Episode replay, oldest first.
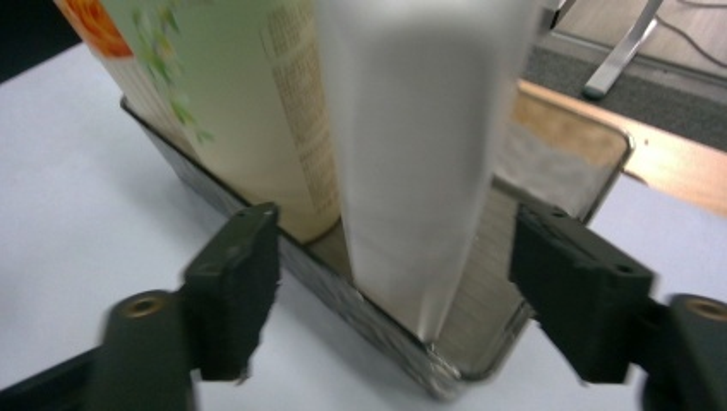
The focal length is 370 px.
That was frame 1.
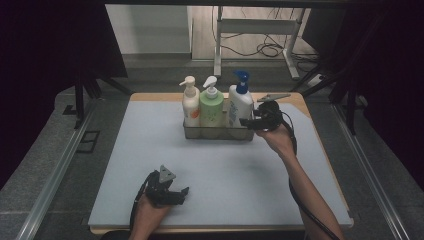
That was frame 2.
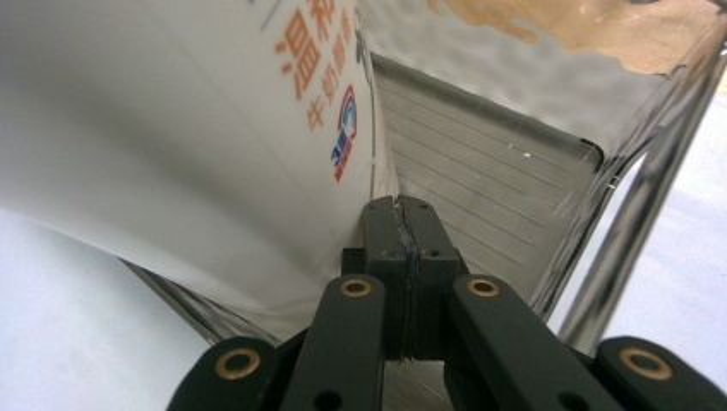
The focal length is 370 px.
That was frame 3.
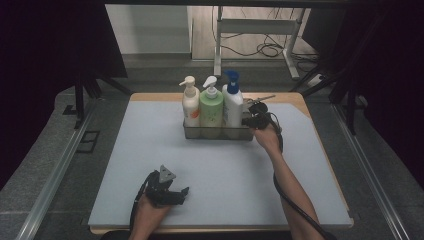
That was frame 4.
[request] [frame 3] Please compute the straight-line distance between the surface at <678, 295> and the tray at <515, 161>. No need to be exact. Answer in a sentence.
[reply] It comes to 8 cm.
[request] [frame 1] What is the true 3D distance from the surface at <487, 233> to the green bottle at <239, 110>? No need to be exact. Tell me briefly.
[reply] Roughly 17 cm in a straight line.
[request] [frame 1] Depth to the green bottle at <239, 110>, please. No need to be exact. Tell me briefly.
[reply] Looks like 15 cm.
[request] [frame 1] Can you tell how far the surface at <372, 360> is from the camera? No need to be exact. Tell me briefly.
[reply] Depth: 21 cm.
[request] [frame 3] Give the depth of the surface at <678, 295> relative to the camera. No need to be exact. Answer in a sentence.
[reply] It's about 14 cm away.
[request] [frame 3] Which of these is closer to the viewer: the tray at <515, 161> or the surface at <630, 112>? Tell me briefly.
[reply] Looks like the surface at <630, 112>.
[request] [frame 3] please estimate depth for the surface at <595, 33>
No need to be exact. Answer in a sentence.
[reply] That's 13 cm.
